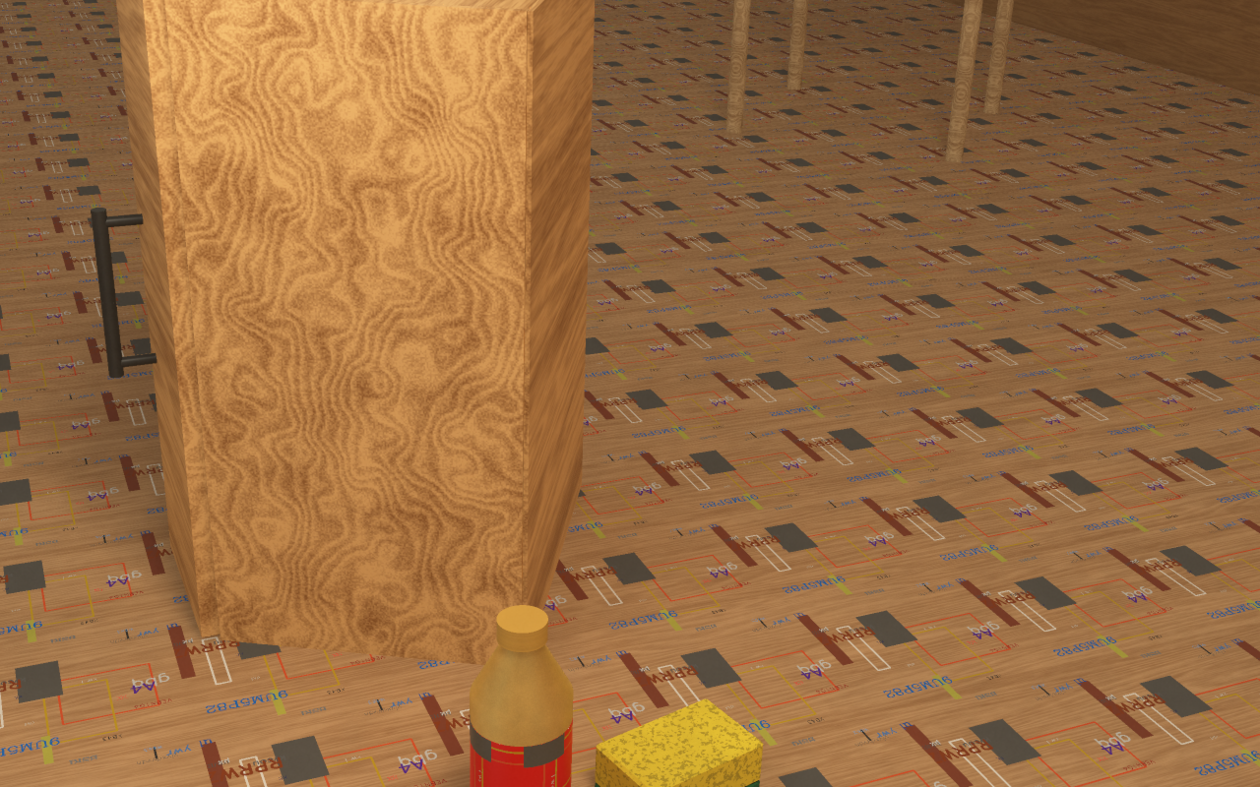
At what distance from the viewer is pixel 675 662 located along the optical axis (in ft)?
3.737

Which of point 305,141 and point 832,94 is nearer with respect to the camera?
point 305,141

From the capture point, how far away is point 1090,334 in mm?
1793

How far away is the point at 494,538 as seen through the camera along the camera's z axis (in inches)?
42.60

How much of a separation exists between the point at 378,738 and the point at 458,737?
5.4 cm

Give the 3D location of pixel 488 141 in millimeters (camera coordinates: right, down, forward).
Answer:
(-90, -161, 964)

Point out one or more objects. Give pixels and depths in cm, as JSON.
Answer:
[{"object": "bottle", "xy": [521, 708], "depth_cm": 87.4}]

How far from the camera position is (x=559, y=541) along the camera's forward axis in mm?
1267

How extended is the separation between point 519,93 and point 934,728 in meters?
0.528

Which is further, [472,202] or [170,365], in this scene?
[170,365]

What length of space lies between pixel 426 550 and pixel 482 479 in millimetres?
74

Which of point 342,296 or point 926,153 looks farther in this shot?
point 926,153

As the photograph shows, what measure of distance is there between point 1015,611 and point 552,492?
385 millimetres

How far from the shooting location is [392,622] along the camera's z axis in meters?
1.120

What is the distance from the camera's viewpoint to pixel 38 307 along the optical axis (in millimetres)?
1750

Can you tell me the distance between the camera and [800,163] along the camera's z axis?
2442 millimetres

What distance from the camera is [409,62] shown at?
3.116 ft

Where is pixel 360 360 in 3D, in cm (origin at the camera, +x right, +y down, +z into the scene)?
(-18.4, -2.3, 103.7)
